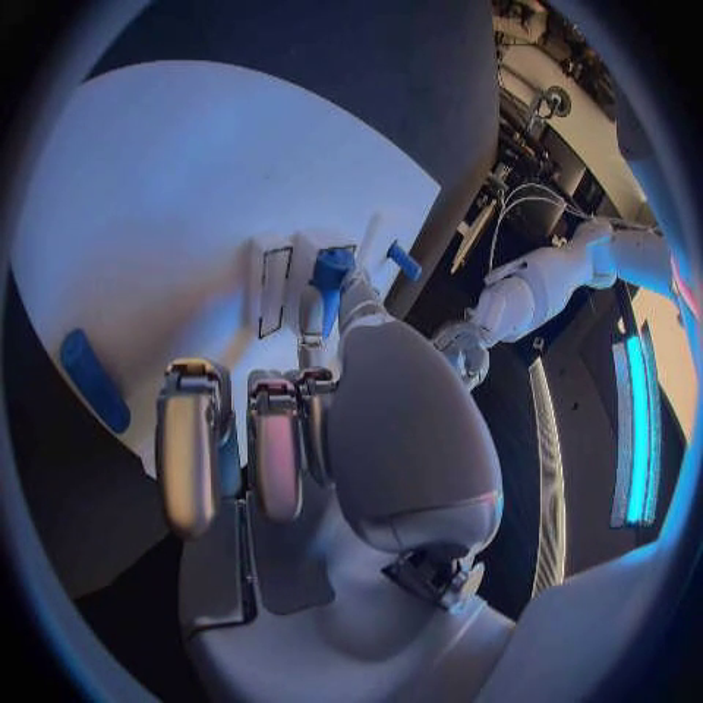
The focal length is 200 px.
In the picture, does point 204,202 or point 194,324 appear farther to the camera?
point 194,324

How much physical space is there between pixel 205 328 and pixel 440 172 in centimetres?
30.4

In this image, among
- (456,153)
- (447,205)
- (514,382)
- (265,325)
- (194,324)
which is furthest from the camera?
(514,382)

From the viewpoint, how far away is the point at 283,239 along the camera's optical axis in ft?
0.344

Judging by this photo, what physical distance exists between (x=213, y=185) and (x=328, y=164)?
67 millimetres

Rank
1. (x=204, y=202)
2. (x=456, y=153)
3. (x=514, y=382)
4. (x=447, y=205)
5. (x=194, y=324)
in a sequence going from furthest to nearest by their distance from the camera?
(x=514, y=382), (x=447, y=205), (x=456, y=153), (x=194, y=324), (x=204, y=202)

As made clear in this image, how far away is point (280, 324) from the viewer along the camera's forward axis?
14.2cm

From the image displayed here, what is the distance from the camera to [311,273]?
119 mm

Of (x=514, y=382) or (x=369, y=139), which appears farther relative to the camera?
(x=514, y=382)

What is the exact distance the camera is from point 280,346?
178 millimetres

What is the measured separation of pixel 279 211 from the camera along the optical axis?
0.095m

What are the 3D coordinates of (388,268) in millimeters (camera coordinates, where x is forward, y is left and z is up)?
(267, -59, 92)

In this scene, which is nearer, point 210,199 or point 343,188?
point 210,199

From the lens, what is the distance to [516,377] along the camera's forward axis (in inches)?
63.78

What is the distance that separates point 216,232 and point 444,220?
1.435 feet

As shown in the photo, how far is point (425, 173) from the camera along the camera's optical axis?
18.6cm

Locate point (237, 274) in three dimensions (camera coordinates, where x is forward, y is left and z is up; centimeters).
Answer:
(9.9, 6.1, 3.4)

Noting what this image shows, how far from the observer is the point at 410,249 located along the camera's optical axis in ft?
1.017

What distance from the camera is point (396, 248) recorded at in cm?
21.5

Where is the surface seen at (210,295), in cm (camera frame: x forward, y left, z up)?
(9.1, 7.4, 2.4)

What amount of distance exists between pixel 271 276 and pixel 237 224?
0.031 metres

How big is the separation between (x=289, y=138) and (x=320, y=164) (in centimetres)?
2.6

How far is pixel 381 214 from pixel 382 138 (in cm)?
6.4
